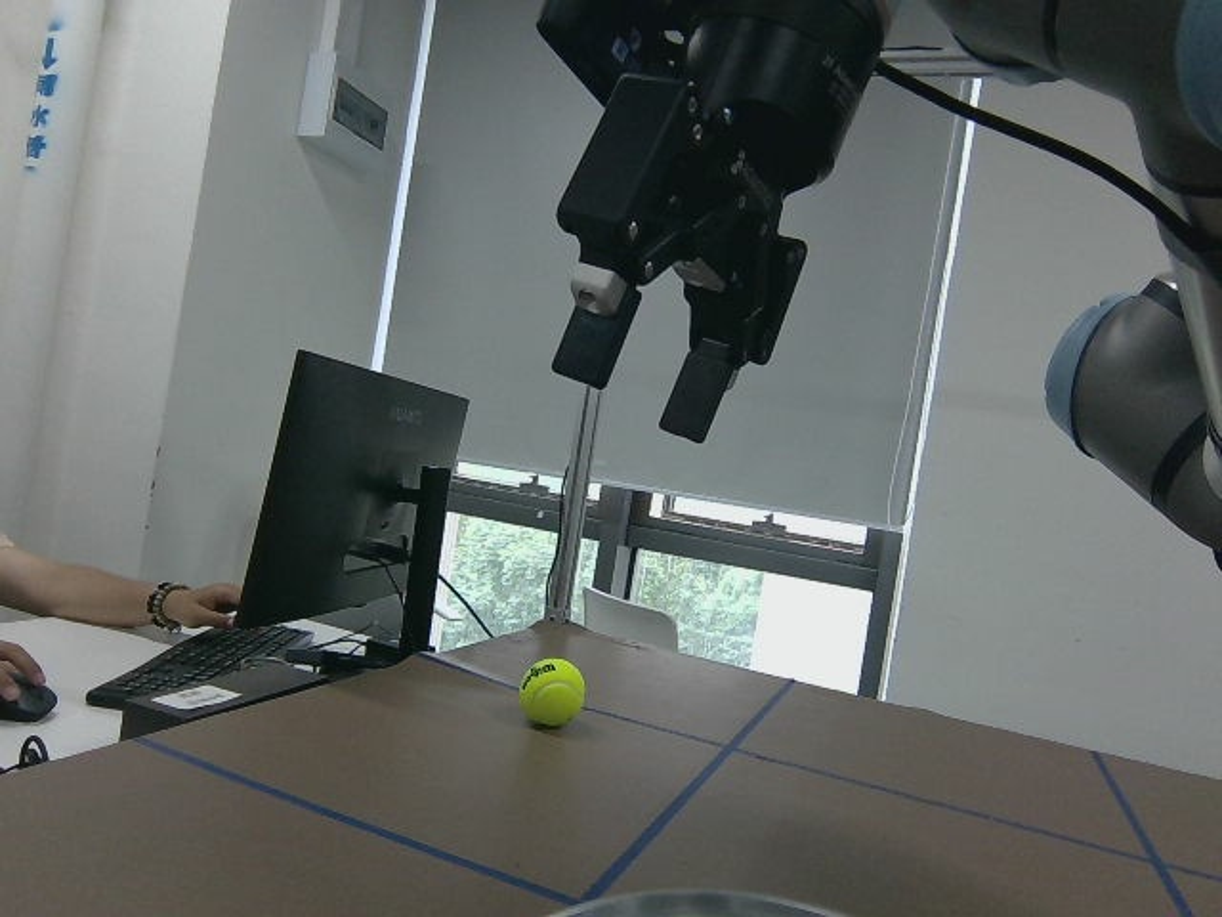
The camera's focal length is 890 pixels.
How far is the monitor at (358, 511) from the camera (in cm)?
115.6
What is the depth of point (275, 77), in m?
2.26
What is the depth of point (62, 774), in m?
0.62
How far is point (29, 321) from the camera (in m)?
2.06
